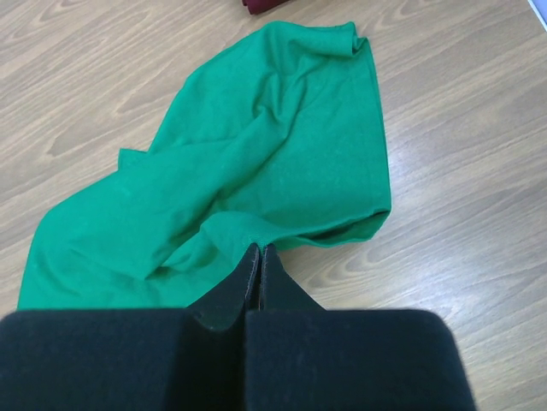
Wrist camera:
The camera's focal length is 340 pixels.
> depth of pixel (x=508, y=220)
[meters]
Roughly 0.317 meters from the viewpoint.
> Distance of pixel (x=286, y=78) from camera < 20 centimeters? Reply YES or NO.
NO
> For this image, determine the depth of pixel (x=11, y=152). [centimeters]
About 43.2 centimeters.
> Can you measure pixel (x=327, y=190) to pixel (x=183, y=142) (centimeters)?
It comes to 16.8 centimeters.
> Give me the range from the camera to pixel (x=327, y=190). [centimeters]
Pixel (x=327, y=190) sits about 34.6 centimeters away.
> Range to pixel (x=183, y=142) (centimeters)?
Around 37.2 centimeters.
